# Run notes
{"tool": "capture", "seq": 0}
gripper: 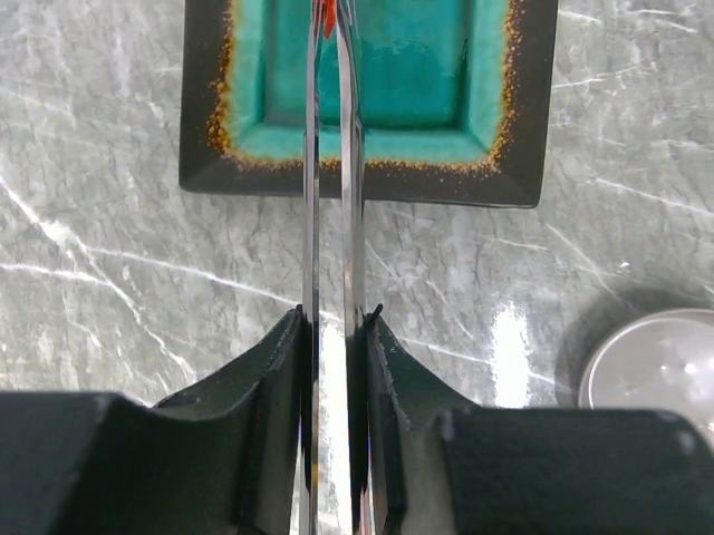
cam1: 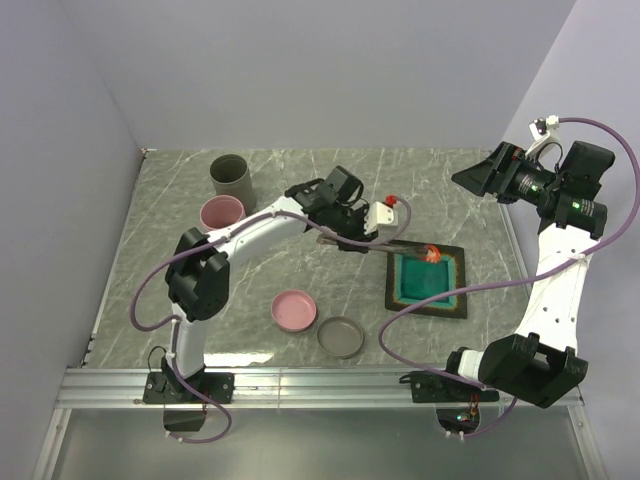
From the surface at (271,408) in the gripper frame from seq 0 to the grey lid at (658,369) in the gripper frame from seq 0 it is 264 mm.
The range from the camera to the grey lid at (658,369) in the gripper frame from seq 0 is 259 mm.
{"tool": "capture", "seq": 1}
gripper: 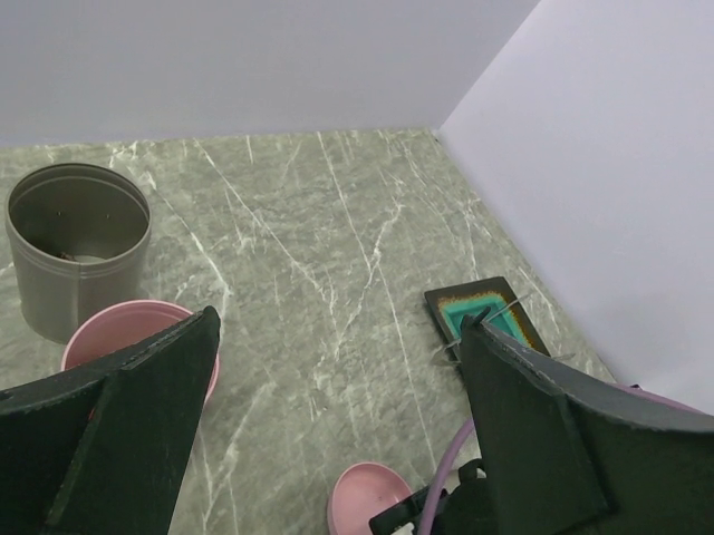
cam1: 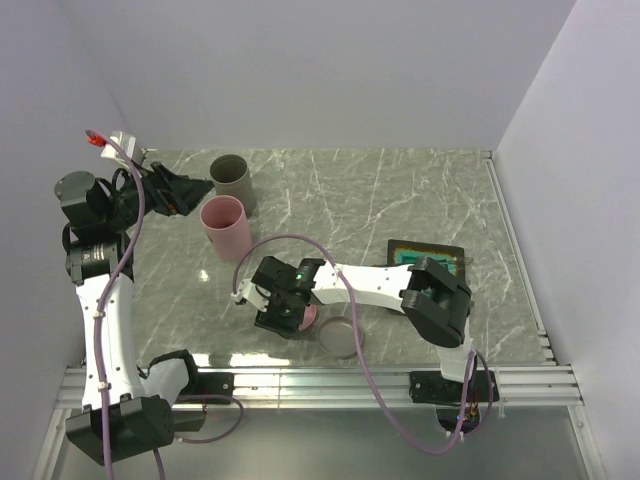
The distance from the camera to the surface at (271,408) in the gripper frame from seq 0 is 88 mm.
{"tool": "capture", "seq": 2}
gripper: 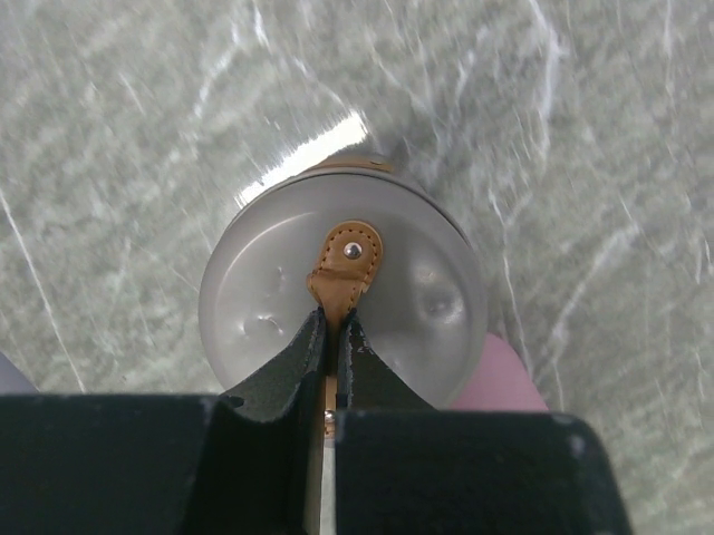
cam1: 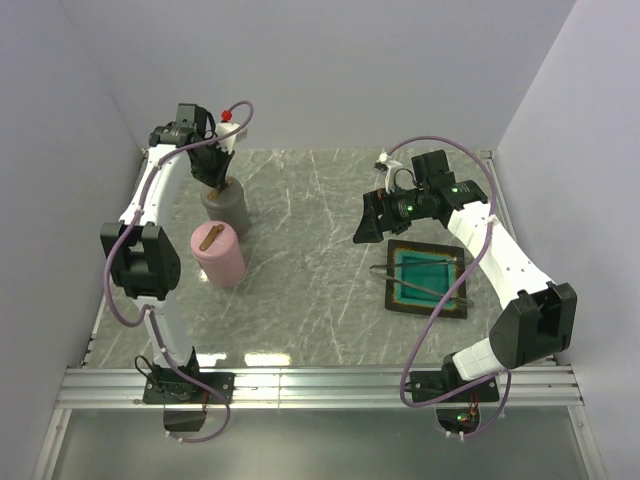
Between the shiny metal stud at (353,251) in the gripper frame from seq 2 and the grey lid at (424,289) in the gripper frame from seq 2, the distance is 29 mm.
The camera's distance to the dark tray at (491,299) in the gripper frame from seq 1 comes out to 771 mm.
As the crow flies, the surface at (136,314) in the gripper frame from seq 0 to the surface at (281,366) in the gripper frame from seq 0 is 224 mm.
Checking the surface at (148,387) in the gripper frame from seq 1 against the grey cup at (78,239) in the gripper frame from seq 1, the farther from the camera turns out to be the grey cup at (78,239) in the gripper frame from seq 1.
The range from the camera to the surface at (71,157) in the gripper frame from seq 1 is 551 mm.
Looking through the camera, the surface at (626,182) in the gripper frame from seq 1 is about 799 mm away.
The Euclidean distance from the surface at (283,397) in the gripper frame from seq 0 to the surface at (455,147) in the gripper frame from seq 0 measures 198 mm.
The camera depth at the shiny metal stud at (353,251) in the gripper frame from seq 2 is 146 mm.
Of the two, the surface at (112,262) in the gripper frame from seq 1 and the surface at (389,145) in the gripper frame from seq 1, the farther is the surface at (389,145) in the gripper frame from seq 1.
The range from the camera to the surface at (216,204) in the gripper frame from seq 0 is 277 mm.
